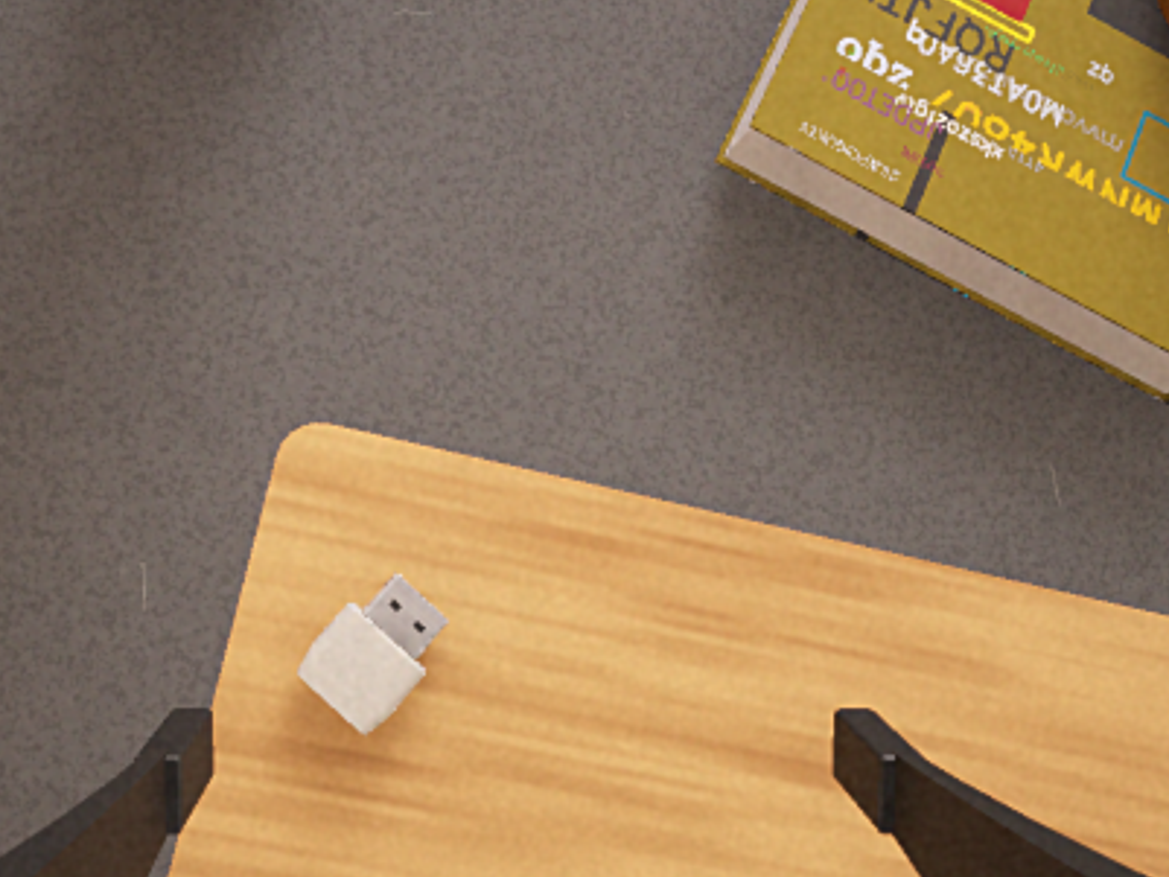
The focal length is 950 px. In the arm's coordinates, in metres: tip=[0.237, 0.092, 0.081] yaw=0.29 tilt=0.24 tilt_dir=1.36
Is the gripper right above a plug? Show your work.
Plug: pixel (371, 654)
Spot straight below the gripper: (477, 685)
Error right in the image ≈ -0.024 m
Error up in the image ≈ 0.008 m
Image right, in the arm's axes = (cos(yaw), sin(yaw)) = (cos(0.29), sin(0.29)) = (0.958, 0.286)
Image up, in the arm's axes = (-sin(yaw), cos(yaw)) = (-0.286, 0.958)
Move = error right * image right + error up * image up = -0.024 * (0.958, 0.286) + 0.008 * (-0.286, 0.958) = (-0.025, 0.001) m
Target = tip + move = (0.237, 0.092) + (-0.025, 0.001) = (0.212, 0.093) m
Distance to move = sqrt((-0.025)^2 + 0.001^2) = 0.025 m
Lined up (within 0.02 m)? 0.025 >= 0.02, so no
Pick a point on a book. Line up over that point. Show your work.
Book: pixel (1042, 24)
Spot straight below the gripper: (477, 685)
Error right in the image ≈ 0.141 m
Error up in the image ≈ 0.161 m
Image right, in the arm's axes = (cos(yaw), sin(yaw)) = (cos(0.29), sin(0.29)) = (0.958, 0.286)
Image up, in the arm's axes = (-sin(yaw), cos(yaw)) = (-0.286, 0.958)
Move = error right * image right + error up * image up = 0.141 * (0.958, 0.286) + 0.161 * (-0.286, 0.958) = (0.089, 0.195) m
Target = tip + move = (0.237, 0.092) + (0.089, 0.195) = (0.326, 0.287) m
Distance to move = sqrt(0.089^2 + 0.195^2) = 0.214 m
Lined up already (within 0.02 m)? 0.214 >= 0.02, so no
